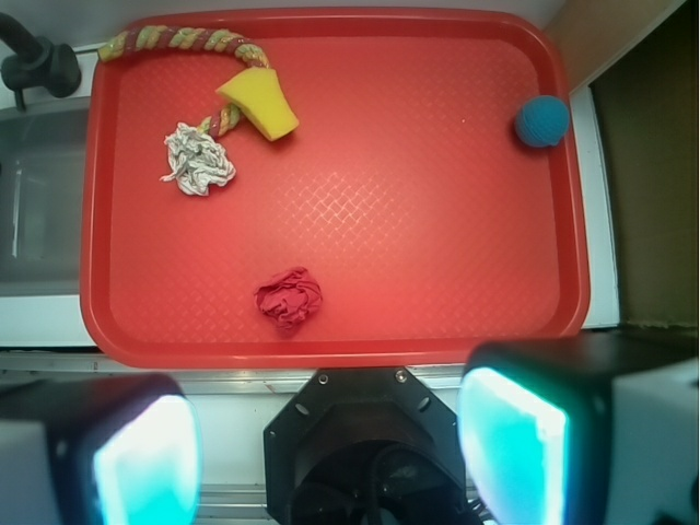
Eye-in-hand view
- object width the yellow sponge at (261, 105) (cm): 3.6
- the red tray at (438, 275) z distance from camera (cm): 29.4
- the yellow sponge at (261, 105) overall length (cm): 5.7
